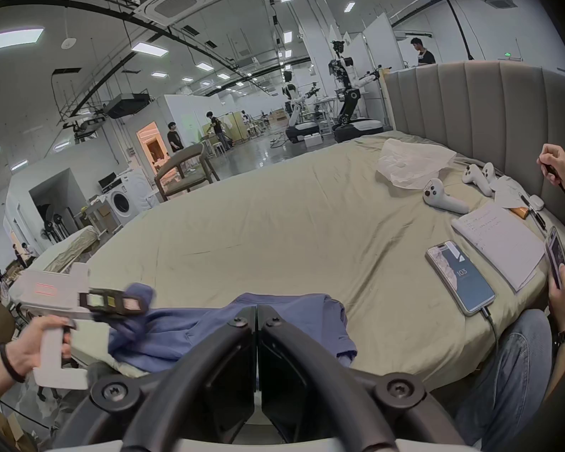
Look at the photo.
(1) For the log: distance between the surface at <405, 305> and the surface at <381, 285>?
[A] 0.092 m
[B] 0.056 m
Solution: B
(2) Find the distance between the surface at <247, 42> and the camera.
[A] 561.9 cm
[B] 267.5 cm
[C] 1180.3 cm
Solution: A
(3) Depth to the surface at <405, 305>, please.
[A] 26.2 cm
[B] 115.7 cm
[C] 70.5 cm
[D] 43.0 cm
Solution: A
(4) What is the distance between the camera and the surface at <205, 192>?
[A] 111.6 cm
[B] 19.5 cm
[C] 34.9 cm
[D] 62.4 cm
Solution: A
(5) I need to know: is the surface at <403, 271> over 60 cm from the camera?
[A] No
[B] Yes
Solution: A
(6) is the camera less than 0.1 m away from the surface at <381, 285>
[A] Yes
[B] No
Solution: B
